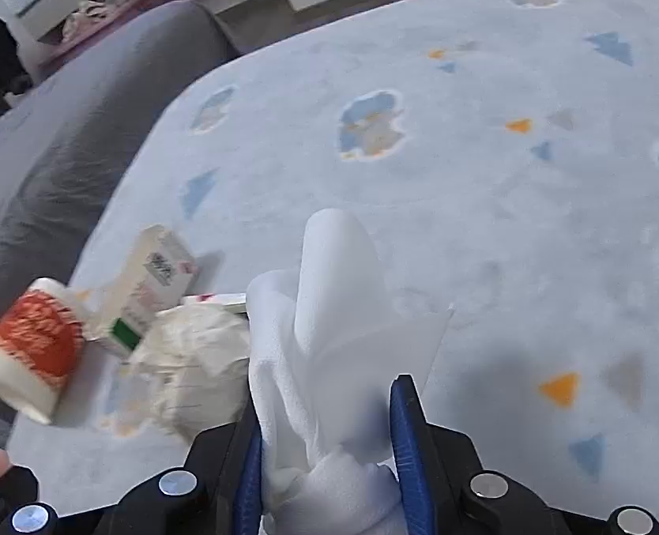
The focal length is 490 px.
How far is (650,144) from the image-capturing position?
224 millimetres

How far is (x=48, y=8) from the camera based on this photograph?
1.999 m

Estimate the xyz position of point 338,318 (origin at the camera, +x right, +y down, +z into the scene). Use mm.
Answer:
(2, 12, 117)

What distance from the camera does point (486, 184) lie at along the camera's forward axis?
0.842 ft

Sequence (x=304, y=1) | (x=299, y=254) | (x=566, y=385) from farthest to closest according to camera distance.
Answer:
(x=304, y=1) → (x=299, y=254) → (x=566, y=385)

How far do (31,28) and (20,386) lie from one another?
273.6cm

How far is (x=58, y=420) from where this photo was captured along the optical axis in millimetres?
279

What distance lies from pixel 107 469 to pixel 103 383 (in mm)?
63

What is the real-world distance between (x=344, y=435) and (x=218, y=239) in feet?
0.793

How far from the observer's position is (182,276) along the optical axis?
29.9cm

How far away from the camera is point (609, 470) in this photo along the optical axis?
0.143 m

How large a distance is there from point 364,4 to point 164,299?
5.976ft

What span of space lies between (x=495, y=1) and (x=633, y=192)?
29.5 cm

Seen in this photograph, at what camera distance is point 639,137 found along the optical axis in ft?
0.756

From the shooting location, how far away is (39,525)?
0.060m

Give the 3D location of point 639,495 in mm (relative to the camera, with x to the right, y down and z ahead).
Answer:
(109, 79, 131)

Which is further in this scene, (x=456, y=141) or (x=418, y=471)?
(x=456, y=141)

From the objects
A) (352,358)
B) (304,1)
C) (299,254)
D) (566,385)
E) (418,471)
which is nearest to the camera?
(418,471)

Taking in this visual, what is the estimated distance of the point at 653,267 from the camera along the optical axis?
0.183 metres

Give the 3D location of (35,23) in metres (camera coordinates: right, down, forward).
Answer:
(-1.605, -1.351, 2.062)

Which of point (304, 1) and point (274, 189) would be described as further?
point (304, 1)

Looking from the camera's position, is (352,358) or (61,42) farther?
(61,42)

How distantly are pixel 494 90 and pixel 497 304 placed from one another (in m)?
0.177
